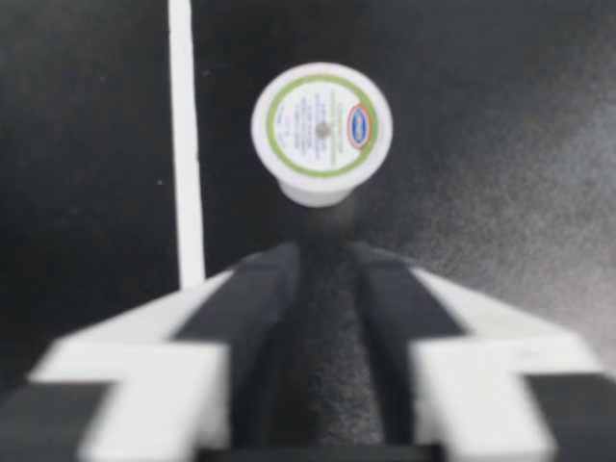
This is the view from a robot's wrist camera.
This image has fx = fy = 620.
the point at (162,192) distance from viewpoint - 248 mm
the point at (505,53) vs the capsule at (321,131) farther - The point at (505,53)
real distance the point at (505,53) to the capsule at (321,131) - 103 mm
